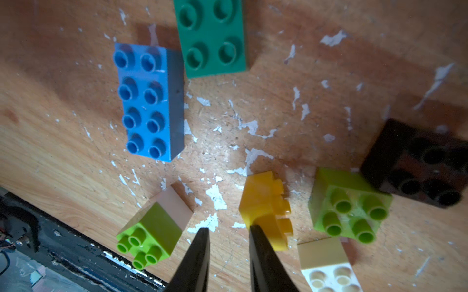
Input: Looking at this image, which object is farther from the gripper's fingertips: the yellow brick seen at (266, 202) or the lime brick seen at (349, 204)?
Output: the lime brick
Input: Given a maximum fingertip travel of 20 centimetres, is the blue brick seen at (149, 101) out of reach of the gripper? Yes or no?
Output: no
